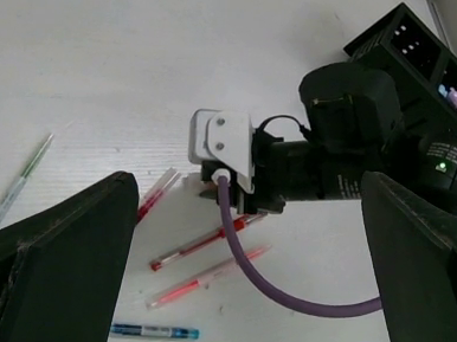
Q1. If you swept your gaze across the photo from one side edge to the other, which edge, right or left, should you start from to reach the blue pen near (142,330) as late as possible?
A1. right

Q2. Which is horizontally closer to the image's right edge, the blue pen near (142,330) or the green pen near (0,211)?
A2. the blue pen

Q3. Moving the green pen near (0,211) which way, right or left, would make it more off-centre in the picture?
A3. left

Q4. Cropping in from just one edge, from which edge, top or bottom, would the blue pen near (142,330) survive longer than the green pen near (0,211)?
A4. top

